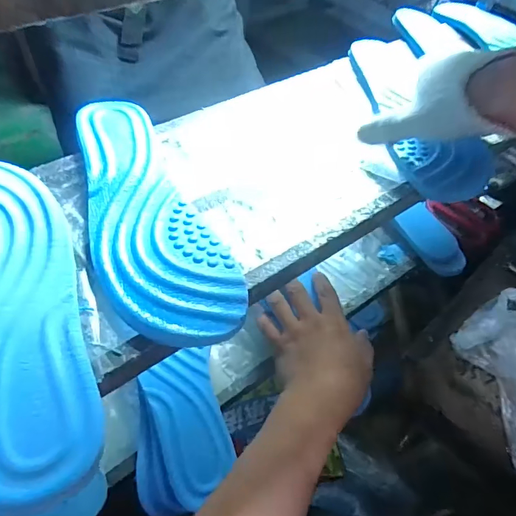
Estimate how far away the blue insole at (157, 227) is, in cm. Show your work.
Edges: (77, 112), (218, 343)
True span ~ 20.1 cm
Span in the image = sqrt((218 - 77)**2 + (343 - 112)**2) = 271 px
Focal length ~ 410 px
Distance from the camera = focal length * true span / span in the image = 410 * 20.1 / 271 = 30.4 cm
